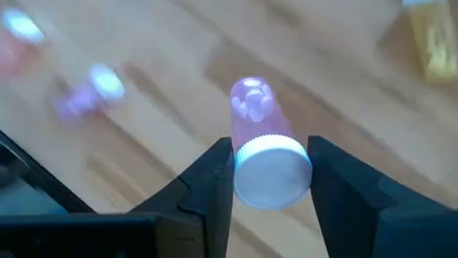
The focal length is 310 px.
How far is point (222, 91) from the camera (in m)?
0.266
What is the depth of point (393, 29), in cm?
23.1
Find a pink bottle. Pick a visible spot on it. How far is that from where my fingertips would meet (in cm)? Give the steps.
Where the fingertips would meet: at (274, 149), depth ≈ 10.9 cm
Pink bottle: at (99, 91), depth ≈ 28.5 cm
Ahead = object depth − fingertip depth = 28.5 − 10.9 = 17.6 cm
Right of the fingertips ≈ -14.5 cm
Down from the fingertips ≈ -2.3 cm
Distance = √(ahead² + right² + down²) = √(17.6² + (-14.5)² + (-2.3)²) = 22.9 cm
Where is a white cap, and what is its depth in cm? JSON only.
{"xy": [272, 170], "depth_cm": 9.3}
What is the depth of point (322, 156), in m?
0.088
